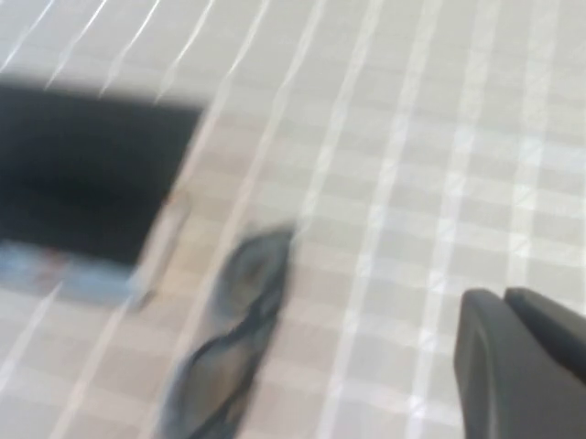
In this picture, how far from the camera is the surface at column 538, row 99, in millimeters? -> 454 mm.
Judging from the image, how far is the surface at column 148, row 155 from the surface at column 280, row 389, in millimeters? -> 175 mm.
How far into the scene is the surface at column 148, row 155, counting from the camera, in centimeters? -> 37 cm.
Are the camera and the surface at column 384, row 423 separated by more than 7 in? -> Yes.
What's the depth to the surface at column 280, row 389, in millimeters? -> 320 mm.
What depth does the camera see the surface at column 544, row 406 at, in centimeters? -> 7 cm.
